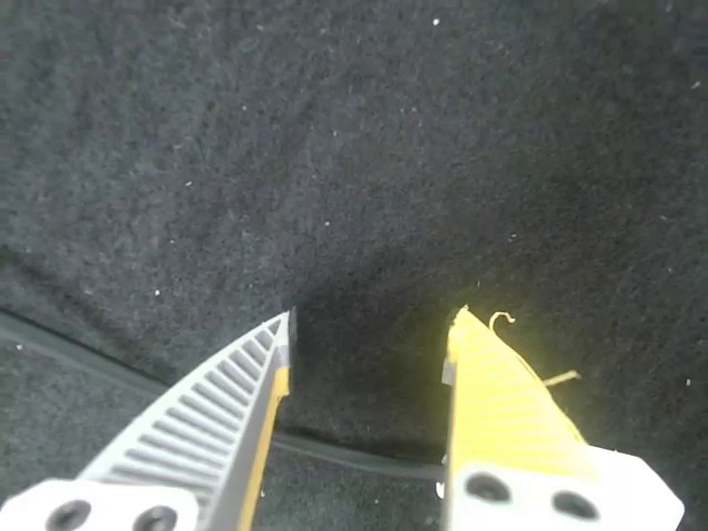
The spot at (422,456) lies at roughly 137 mm from the camera.
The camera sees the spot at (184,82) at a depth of 108 mm.
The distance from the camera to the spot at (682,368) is 134 mm.
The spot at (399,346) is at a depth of 128 mm.
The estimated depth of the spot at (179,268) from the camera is 119 mm.
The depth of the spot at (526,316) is 127 mm.
